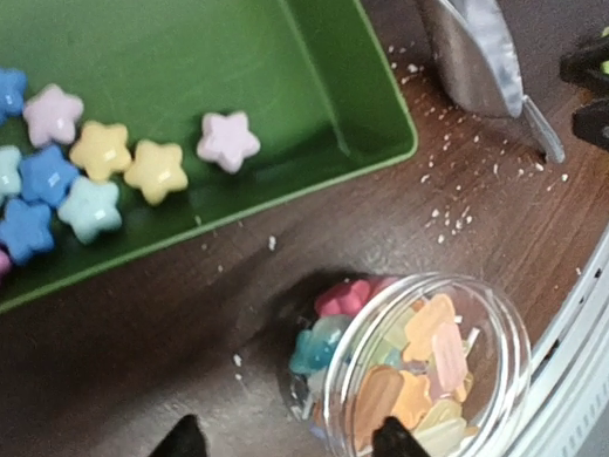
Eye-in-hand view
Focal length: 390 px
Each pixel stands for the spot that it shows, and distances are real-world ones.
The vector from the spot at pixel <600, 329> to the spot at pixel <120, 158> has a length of 34.7 cm.
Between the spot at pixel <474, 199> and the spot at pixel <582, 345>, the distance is 16.2 cm.
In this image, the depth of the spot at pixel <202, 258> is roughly 15.1 cm.
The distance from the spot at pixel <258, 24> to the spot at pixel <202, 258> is 10.7 cm.
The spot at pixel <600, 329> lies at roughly 25.2 cm from the camera.
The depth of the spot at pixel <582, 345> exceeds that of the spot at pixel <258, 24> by 8.0 cm.
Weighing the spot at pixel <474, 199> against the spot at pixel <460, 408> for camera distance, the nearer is the spot at pixel <460, 408>.
